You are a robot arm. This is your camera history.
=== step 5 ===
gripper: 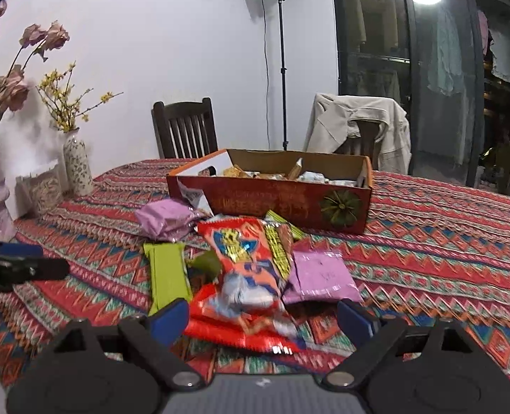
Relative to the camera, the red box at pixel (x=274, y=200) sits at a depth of 376 mm.
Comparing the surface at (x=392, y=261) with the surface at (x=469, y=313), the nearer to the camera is the surface at (x=469, y=313).
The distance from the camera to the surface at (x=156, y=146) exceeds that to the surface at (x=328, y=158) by 519 mm.
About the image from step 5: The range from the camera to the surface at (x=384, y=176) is 607 mm.
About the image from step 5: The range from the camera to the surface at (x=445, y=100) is 1789 mm.
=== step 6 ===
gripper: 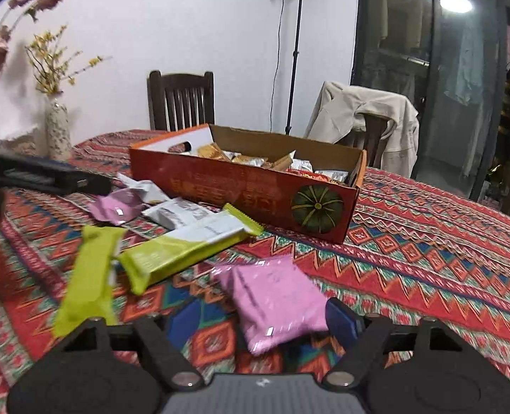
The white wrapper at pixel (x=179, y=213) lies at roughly 300 mm from the camera.
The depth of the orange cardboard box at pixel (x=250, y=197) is 309 mm.
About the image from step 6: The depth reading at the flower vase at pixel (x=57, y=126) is 515 mm.
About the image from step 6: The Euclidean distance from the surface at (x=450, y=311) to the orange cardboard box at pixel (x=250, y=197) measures 255 mm.
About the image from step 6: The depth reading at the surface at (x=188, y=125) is 1159 mm.
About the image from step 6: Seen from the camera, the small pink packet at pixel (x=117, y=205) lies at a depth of 297 mm.
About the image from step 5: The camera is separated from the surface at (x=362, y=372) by 53 mm.
